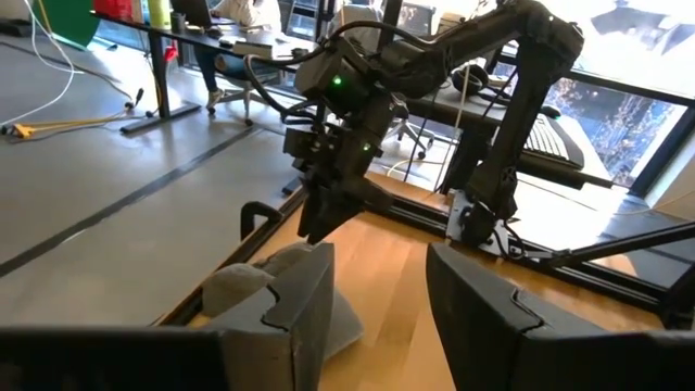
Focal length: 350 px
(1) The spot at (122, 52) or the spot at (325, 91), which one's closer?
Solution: the spot at (325, 91)
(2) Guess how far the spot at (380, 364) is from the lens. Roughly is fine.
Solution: 0.5 m
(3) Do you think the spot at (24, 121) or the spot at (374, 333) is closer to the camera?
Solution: the spot at (374, 333)
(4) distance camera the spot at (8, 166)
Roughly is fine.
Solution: 2.1 m
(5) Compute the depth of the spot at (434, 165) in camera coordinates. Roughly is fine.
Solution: 3.1 m
